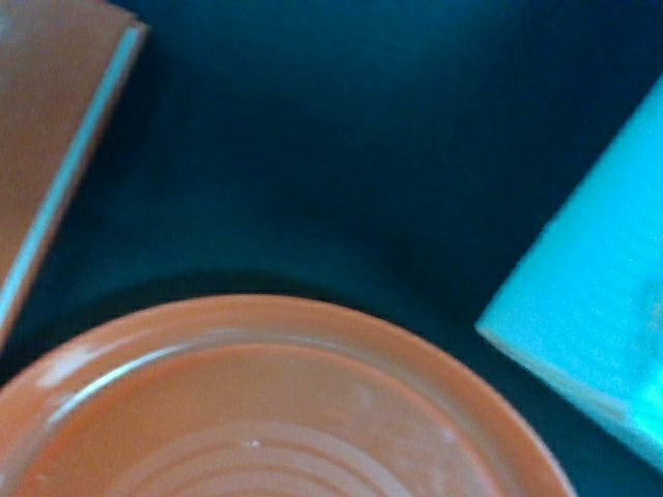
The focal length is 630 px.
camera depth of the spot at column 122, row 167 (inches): 7.1
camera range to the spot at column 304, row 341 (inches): 6.8
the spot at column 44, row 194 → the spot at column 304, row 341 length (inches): 3.2
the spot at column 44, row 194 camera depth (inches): 6.8
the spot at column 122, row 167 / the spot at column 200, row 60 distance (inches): 1.5
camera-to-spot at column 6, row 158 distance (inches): 6.6
